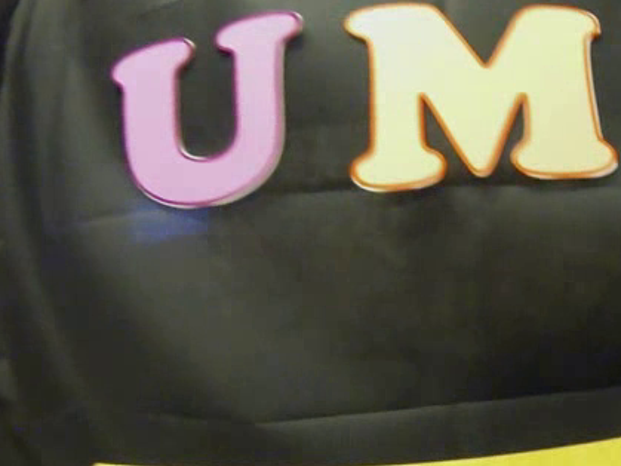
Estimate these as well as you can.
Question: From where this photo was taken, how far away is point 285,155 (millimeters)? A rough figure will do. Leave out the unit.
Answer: 629

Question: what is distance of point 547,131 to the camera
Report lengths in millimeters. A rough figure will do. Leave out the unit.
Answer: 546

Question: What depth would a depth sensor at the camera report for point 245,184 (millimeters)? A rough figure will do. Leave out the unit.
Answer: 646

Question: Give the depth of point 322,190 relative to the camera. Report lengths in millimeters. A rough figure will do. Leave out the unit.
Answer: 619

